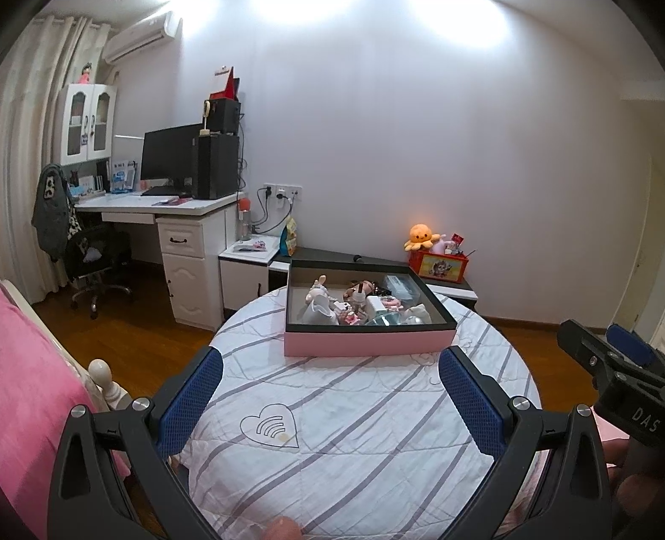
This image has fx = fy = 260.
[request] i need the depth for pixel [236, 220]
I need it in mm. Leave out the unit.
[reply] 1510
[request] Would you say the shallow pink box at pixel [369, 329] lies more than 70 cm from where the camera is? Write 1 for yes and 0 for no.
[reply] 0
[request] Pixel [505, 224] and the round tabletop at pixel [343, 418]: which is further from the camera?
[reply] pixel [505, 224]
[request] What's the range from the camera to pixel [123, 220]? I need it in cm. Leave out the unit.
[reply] 115.3
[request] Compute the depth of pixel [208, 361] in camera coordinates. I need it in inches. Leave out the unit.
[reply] 3.6
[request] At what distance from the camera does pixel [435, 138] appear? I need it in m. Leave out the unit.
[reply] 1.351
